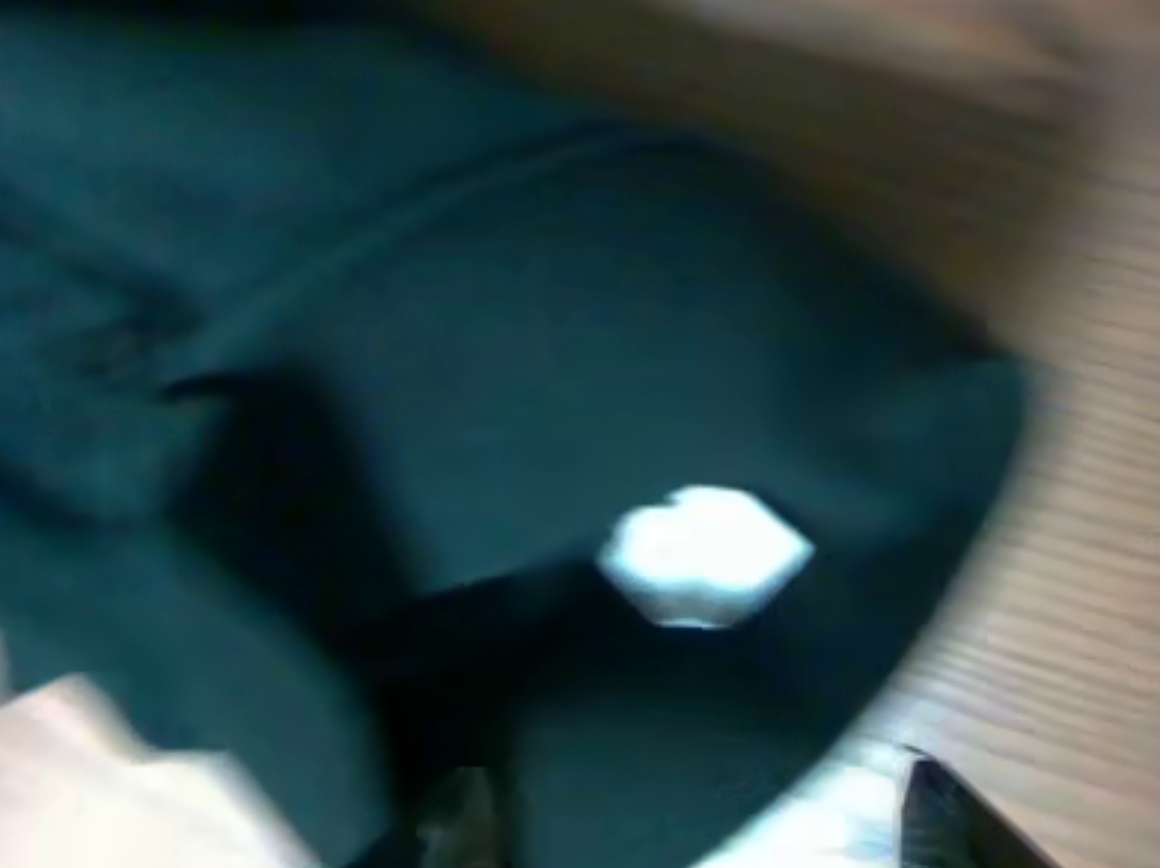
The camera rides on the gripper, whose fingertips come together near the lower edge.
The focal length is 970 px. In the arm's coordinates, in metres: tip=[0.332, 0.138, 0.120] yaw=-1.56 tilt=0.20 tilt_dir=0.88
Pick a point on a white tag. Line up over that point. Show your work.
White tag: at (703, 551)
Where the gripper would land: (786, 472)
Error right in the image ≈ -0.017 m
Error up in the image ≈ -0.017 m
Image right, in the arm's axes = (cos(yaw), sin(yaw)) = (cos(-1.56), sin(-1.56)) = (0.011, -1.000)
Image up, in the arm's axes = (-sin(yaw), cos(yaw)) = (1.000, 0.011)
Move = error right × image right + error up × image up = -0.017 × (0.011, -1.000) + (-0.017) × (1.000, 0.011) = (-0.017, 0.017) m
Goal = tip + move = (0.332, 0.138) + (-0.017, 0.017) = (0.315, 0.155) m
Distance to move = √((-0.017)² + 0.017²) = 0.024 m
Lined up already (within 0.02 m)? 0.024 ≥ 0.02, so no
